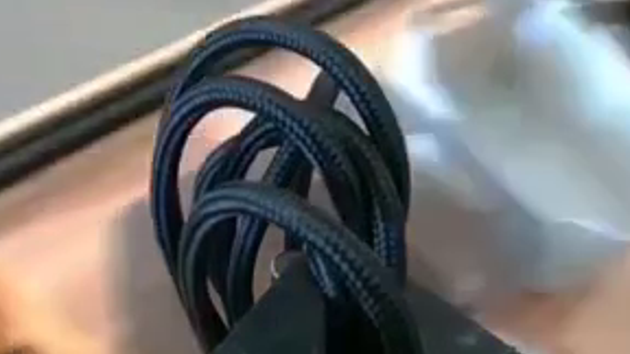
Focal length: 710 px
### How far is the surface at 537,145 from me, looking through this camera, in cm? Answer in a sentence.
The camera sees the surface at 537,145 at a depth of 53.3 cm.

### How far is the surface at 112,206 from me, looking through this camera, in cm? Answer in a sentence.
The camera sees the surface at 112,206 at a depth of 40.0 cm.

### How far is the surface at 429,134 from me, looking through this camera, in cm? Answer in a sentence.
The camera sees the surface at 429,134 at a depth of 44.1 cm.

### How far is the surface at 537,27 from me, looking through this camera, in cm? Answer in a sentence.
The camera sees the surface at 537,27 at a depth of 50.7 cm.

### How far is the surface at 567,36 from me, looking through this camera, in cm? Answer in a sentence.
The camera sees the surface at 567,36 at a depth of 49.9 cm.

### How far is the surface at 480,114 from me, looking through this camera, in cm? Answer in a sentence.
The camera sees the surface at 480,114 at a depth of 53.4 cm.

